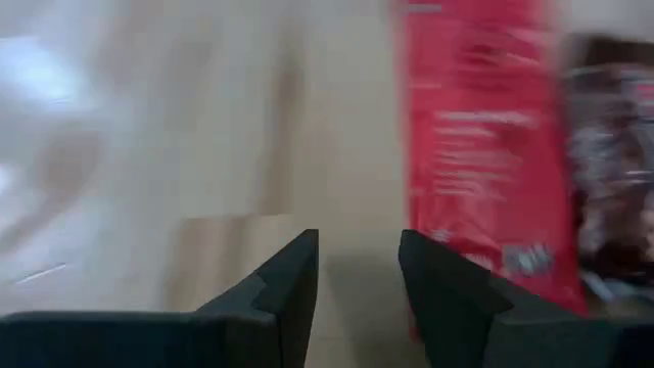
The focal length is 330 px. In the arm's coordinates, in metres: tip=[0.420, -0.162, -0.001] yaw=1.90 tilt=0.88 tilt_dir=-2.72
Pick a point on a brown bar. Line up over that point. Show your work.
Brown bar: pixel (613, 175)
Where the gripper would land: (360, 247)
Gap right in the picture ≈ 0.083 m
Gap up in the picture ≈ 0.018 m
Picture right, in the arm's axes = (cos(yaw), sin(yaw)) = (cos(1.90), sin(1.90)) = (-0.323, 0.946)
Picture up, in the arm's axes = (-sin(yaw), cos(yaw)) = (-0.946, -0.323)
Move = gap right × picture right + gap up × picture up = 0.083 × (-0.323, 0.946) + 0.018 × (-0.946, -0.323) = (-0.044, 0.073) m
Target = tip + move = (0.420, -0.162) + (-0.044, 0.073) = (0.376, -0.089) m
Distance to move = √((-0.044)² + 0.073²) = 0.085 m
Already lined up (within 0.02 m)? 0.085 ≥ 0.02, so no
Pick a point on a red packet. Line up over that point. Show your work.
Red packet: pixel (475, 153)
Where the gripper would land: (360, 247)
Gap right in the picture ≈ 0.043 m
Gap up in the picture ≈ 0.031 m
Picture right, in the arm's axes = (cos(yaw), sin(yaw)) = (cos(1.90), sin(1.90)) = (-0.323, 0.946)
Picture up, in the arm's axes = (-sin(yaw), cos(yaw)) = (-0.946, -0.323)
Move = gap right × picture right + gap up × picture up = 0.043 × (-0.323, 0.946) + 0.031 × (-0.946, -0.323) = (-0.043, 0.031) m
Target = tip + move = (0.420, -0.162) + (-0.043, 0.031) = (0.377, -0.131) m
Distance to move = √((-0.043)² + 0.031²) = 0.053 m
Already lined up (within 0.02 m)? 0.053 ≥ 0.02, so no
